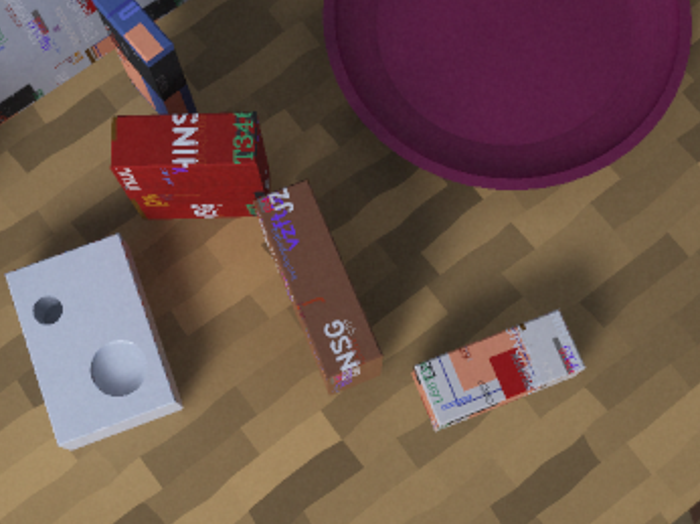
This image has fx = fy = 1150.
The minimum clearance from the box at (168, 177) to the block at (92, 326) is 1.2 centimetres.
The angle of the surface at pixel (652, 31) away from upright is 68 degrees.
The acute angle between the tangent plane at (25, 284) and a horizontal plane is 0 degrees.
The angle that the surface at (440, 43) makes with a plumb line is 90 degrees.
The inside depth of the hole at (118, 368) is 0.5 centimetres.
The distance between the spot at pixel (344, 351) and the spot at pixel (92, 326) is 10.0 centimetres.
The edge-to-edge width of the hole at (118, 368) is 2.1 centimetres.
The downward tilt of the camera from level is 76 degrees.
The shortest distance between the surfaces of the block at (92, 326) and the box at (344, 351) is 5.2 centimetres.
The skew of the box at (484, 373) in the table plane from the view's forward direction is 70 degrees.
